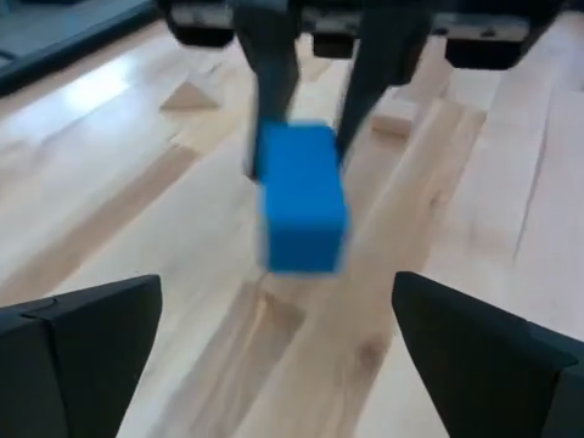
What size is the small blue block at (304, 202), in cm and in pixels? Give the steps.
Real size ≈ 6.1 cm
Edges: (299, 124), (309, 273)
Size in pixels = √((309 − 299)² + (273 − 124)²) = 149 px
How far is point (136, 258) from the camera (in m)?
0.24
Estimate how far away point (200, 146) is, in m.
0.32
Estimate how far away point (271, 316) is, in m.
0.21
